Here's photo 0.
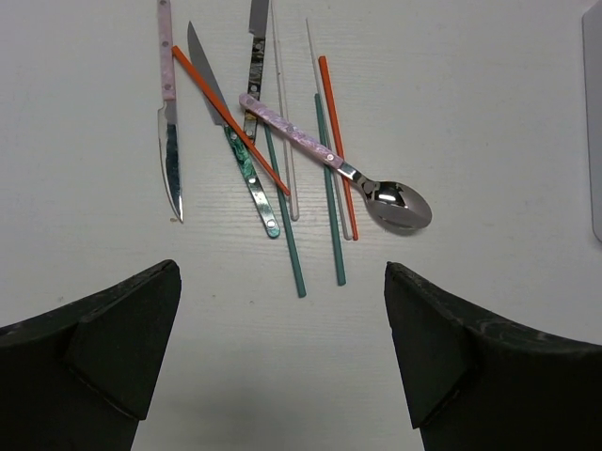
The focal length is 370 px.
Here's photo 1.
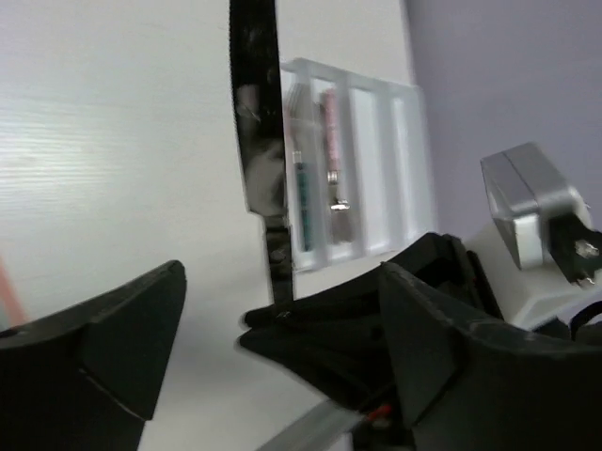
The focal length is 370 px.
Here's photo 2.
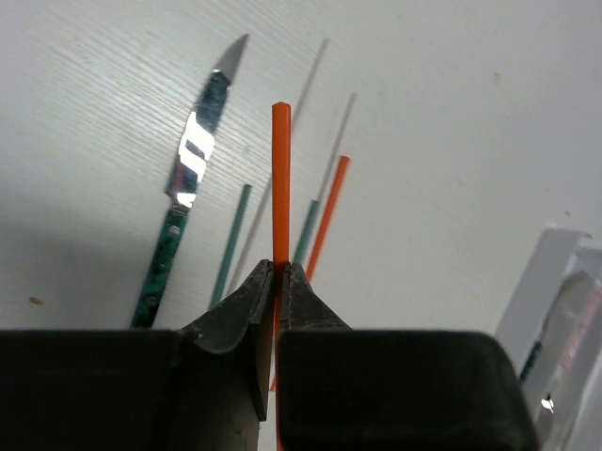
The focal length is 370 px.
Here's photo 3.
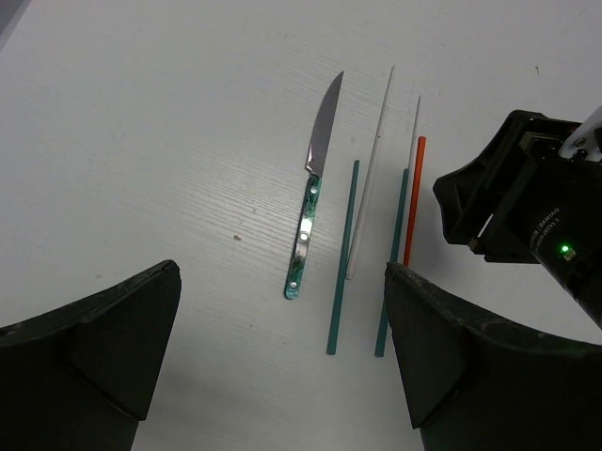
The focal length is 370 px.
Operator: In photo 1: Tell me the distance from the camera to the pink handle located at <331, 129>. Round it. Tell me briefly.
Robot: 51 cm, roughly.
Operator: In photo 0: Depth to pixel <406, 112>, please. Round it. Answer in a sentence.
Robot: Its depth is about 37 cm.
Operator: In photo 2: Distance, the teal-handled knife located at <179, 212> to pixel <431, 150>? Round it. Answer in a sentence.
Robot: It's about 22 cm.
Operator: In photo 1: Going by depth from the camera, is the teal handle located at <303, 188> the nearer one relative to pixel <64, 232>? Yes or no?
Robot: No
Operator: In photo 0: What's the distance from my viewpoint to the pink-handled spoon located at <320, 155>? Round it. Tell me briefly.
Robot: About 35 cm from the camera.
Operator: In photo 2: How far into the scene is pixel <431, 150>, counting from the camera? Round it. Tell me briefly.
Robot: Approximately 32 cm.
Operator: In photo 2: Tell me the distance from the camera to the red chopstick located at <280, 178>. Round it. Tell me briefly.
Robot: Close to 13 cm.
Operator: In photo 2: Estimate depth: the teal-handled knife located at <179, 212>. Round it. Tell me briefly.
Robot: About 23 cm.
